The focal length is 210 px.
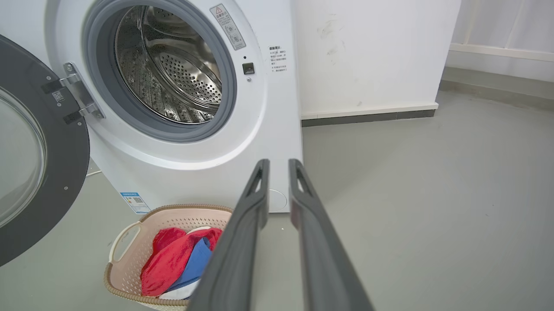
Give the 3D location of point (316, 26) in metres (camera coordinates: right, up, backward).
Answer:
(0.169, 0.524, -0.871)

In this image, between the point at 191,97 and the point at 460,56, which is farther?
the point at 460,56

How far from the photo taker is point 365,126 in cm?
107.3

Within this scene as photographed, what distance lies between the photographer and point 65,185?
466 millimetres

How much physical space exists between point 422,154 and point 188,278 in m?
0.922

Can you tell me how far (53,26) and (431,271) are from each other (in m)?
1.014

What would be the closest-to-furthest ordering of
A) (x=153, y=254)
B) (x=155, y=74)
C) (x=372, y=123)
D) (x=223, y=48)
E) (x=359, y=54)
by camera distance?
(x=223, y=48) < (x=153, y=254) < (x=155, y=74) < (x=359, y=54) < (x=372, y=123)

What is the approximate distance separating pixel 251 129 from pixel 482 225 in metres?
0.704

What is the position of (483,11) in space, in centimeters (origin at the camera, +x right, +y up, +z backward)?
(114.7, 77.8, -109.6)

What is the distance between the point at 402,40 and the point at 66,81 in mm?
1127

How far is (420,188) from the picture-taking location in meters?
0.721

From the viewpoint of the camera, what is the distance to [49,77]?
1.399ft

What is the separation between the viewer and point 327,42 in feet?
2.960

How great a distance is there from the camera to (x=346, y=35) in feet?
2.898

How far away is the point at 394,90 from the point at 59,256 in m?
1.485

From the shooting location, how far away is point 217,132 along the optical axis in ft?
1.755

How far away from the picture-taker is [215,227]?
60.1 centimetres

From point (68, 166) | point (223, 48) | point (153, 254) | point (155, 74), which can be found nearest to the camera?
point (223, 48)

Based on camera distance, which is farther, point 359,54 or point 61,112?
point 359,54

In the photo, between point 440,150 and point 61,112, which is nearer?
point 61,112

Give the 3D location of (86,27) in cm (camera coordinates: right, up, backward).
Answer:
(-38.0, 25.4, -41.3)

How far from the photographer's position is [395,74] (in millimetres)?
959

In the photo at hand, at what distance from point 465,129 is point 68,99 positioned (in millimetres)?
1409
